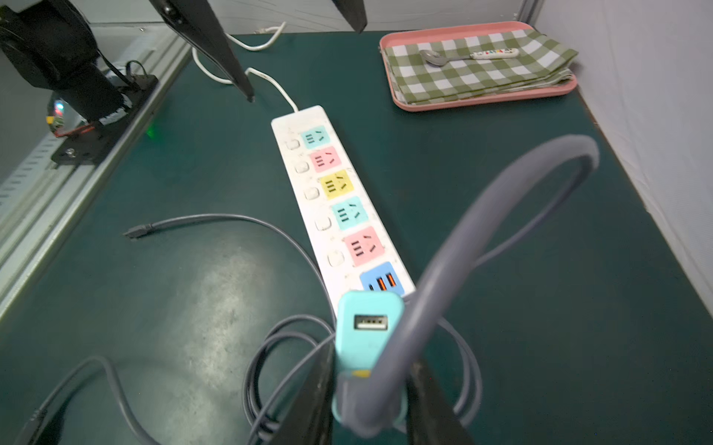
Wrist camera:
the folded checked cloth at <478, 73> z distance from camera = 462 mm.
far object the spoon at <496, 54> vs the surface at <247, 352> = The spoon at <496, 54>.
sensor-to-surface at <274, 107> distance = 433 mm.
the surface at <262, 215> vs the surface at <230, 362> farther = The surface at <262, 215>.
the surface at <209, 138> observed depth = 395 mm.
